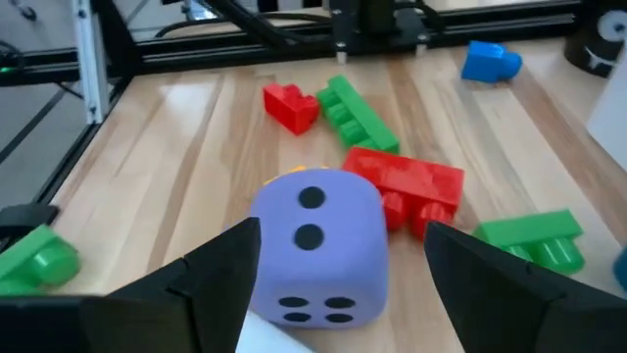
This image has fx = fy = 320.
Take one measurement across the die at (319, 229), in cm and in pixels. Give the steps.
Real size ≈ 9.9 cm
Endpoints: (319, 169), (319, 327)
Apparent size = 327 - 169 = 158 px
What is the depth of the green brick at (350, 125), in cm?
30.4
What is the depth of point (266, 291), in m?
0.17
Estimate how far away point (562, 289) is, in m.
0.06
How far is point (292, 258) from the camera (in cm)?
16.6
